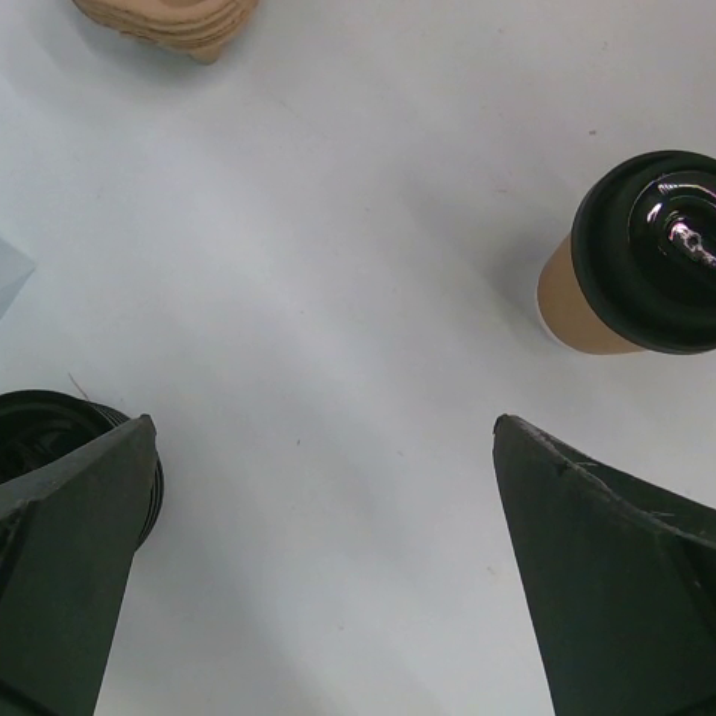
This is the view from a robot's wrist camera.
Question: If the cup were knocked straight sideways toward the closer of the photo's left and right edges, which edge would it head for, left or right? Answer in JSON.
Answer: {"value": "right"}

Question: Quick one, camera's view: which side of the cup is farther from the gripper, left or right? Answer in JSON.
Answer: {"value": "right"}

